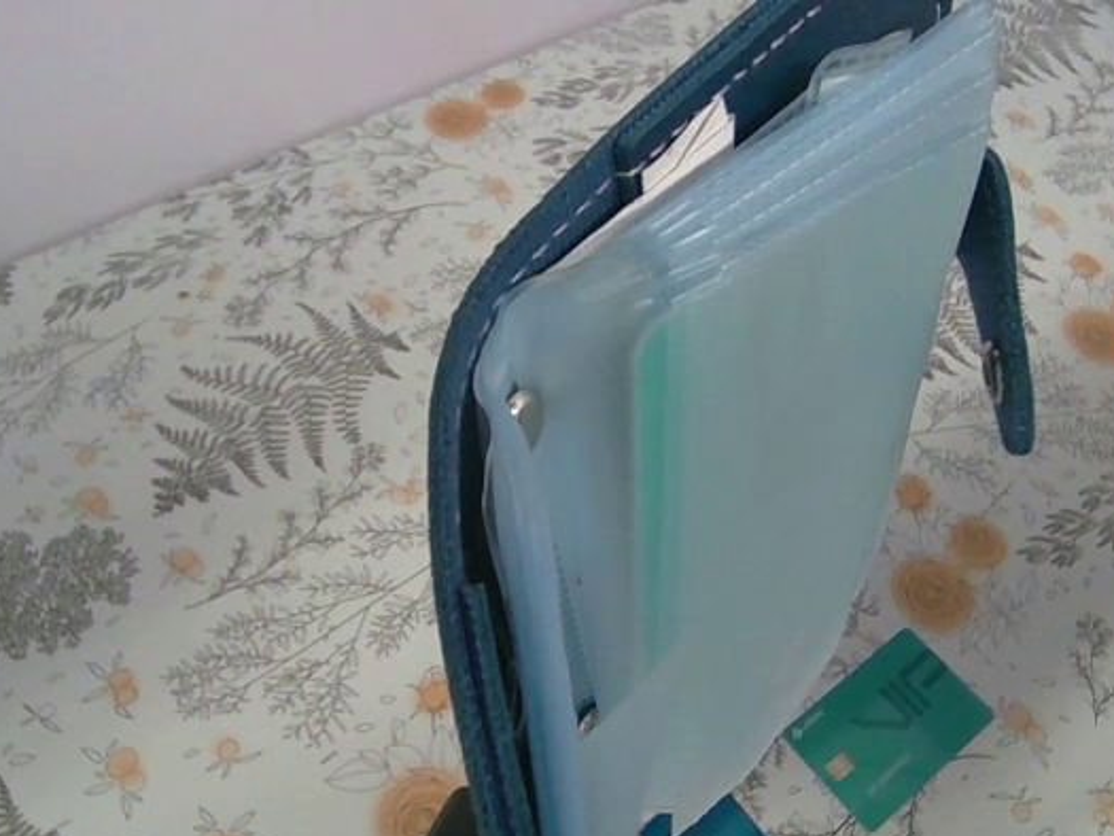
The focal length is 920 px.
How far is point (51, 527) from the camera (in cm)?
43.0
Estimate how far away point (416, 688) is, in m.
0.401
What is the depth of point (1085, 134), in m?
0.616
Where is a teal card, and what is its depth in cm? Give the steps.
Position in the image: (894, 722)
Endpoints: (845, 680), (935, 775)
Span in pixels = sqrt((935 - 845)^2 + (775 - 680)^2) = 131 px
True span: about 5.4 cm
Distance from the camera = focal length * true span / span in pixels = 920 * 5.4 / 131 = 37.9 cm
